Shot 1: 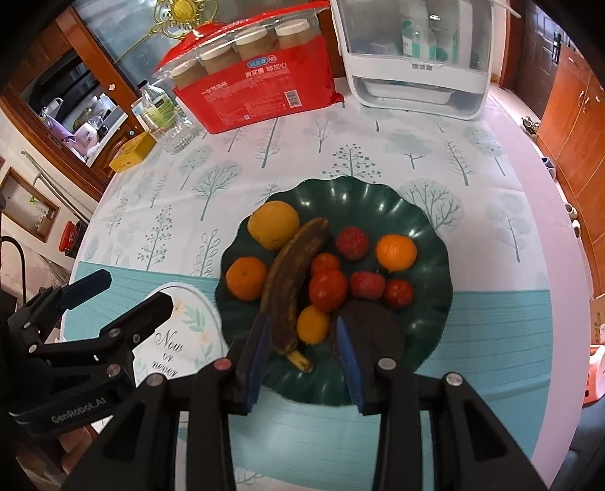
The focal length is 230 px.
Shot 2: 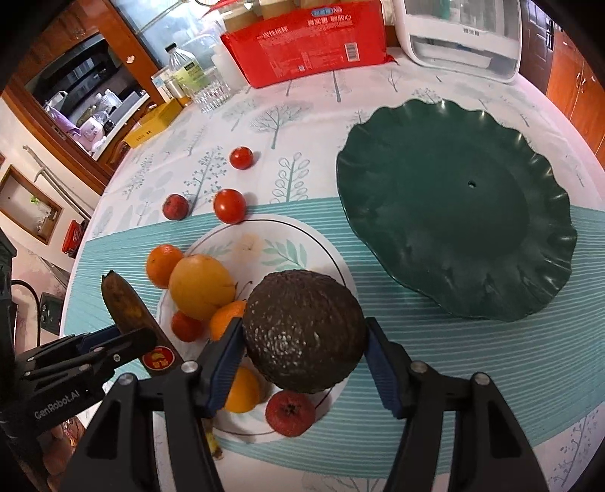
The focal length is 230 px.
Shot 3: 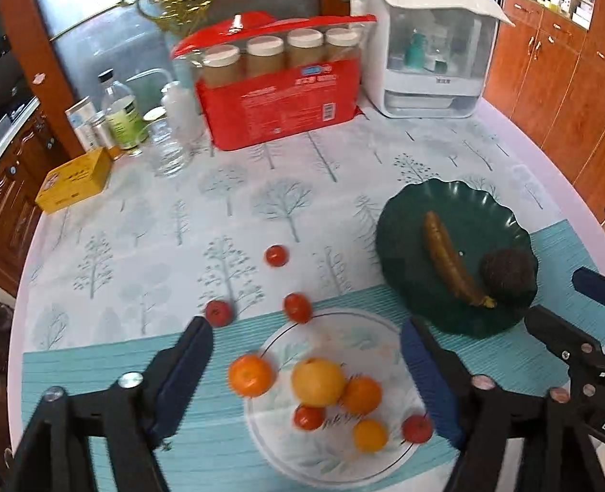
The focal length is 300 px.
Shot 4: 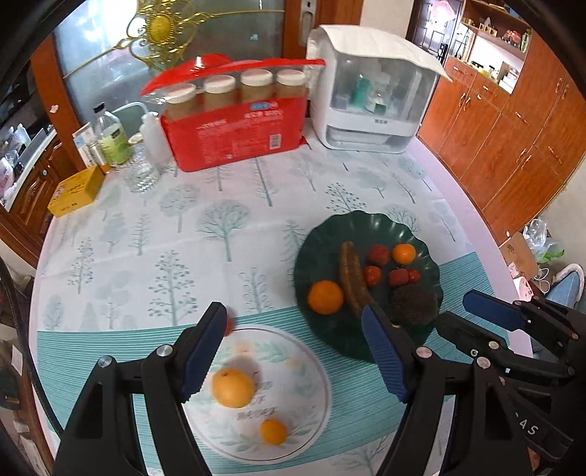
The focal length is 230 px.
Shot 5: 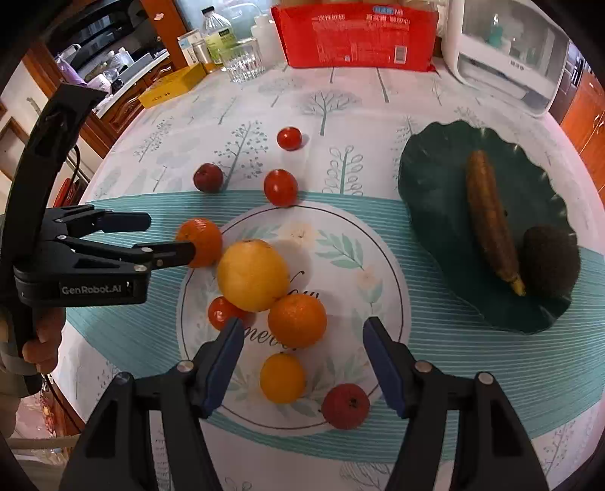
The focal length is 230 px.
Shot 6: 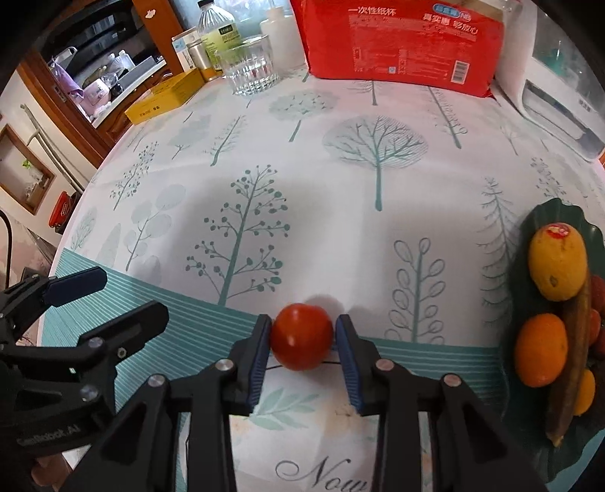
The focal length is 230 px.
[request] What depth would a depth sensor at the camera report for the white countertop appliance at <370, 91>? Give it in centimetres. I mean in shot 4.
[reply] 37.0
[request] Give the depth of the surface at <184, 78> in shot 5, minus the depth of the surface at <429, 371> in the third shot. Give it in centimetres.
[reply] 28.1
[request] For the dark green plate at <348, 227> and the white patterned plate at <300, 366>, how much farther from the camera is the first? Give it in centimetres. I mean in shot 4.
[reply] 9.1
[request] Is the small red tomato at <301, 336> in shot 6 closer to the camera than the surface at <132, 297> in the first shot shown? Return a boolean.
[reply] true
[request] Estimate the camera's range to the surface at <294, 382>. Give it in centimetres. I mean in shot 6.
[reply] 12.3
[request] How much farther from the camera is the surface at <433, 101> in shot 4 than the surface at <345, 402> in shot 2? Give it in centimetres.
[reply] 133.7
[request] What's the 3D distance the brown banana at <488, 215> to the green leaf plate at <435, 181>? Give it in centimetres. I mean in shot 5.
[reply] 6.4
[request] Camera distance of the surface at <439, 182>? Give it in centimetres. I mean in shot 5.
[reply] 18.4
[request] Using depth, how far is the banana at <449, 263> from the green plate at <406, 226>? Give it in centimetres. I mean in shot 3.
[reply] 8.5
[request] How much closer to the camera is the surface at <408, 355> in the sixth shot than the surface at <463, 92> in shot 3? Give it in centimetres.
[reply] 35.6
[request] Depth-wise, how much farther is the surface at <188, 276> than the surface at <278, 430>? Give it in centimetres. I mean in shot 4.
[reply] 11.7
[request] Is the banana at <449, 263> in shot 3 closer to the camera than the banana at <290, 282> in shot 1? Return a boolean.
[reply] false
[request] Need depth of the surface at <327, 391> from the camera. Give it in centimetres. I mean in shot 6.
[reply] 11.8
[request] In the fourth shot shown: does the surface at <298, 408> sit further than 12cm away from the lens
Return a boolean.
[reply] true
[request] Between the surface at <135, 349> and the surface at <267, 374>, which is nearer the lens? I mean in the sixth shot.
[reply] surface at <135, 349>
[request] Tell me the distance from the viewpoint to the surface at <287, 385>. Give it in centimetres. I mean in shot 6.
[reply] 12.3
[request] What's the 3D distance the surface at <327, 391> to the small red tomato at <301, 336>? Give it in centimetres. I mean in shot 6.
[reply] 4.4
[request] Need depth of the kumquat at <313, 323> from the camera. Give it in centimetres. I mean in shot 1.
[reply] 19.4
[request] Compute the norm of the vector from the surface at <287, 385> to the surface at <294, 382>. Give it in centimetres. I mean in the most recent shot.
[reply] 0.5
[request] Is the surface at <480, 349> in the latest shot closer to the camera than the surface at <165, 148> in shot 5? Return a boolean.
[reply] true
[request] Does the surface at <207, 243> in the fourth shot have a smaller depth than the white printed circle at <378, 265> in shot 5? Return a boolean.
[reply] false
